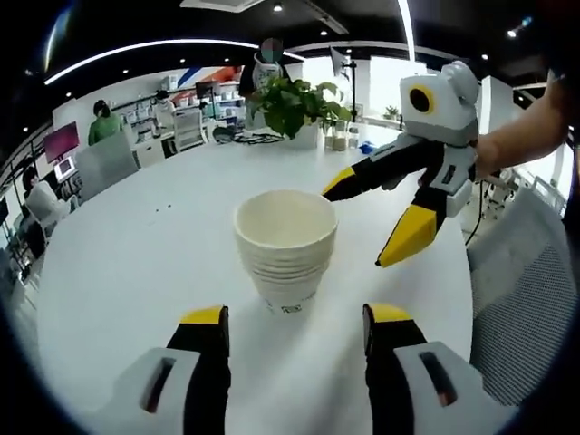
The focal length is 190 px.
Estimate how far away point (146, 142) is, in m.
1.918
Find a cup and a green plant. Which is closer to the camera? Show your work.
Cup: at (285, 227), depth ≈ 16.2 cm
Green plant: at (291, 104), depth ≈ 57.1 cm
Comparison: 16.2 < 57.1
Closer: cup
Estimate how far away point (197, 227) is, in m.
0.311
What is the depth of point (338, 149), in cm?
71.1
